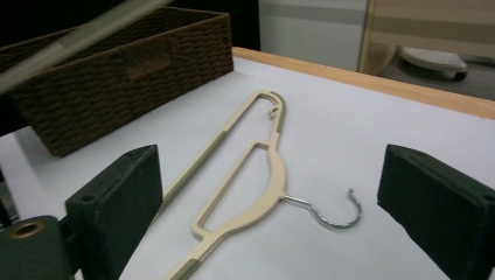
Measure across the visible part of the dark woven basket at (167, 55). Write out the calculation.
Real size ≈ 37.3 cm
Edge pixels: (31, 123), (229, 22)
Size in the image = √((229 − 31)² + (123 − 22)²) = 222 px
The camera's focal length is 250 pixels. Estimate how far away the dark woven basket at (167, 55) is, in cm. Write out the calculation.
Depth = focal length × real size / size in the image = 250 × 37.3 / 222 = 42.0 cm
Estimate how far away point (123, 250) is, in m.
0.07
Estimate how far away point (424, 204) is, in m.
0.08
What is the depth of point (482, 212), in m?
0.06
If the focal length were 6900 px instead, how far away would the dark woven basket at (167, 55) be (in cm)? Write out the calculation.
Depth = focal length × real size / size in the image = 6900 × 37.3 / 222 = 1159.3 cm
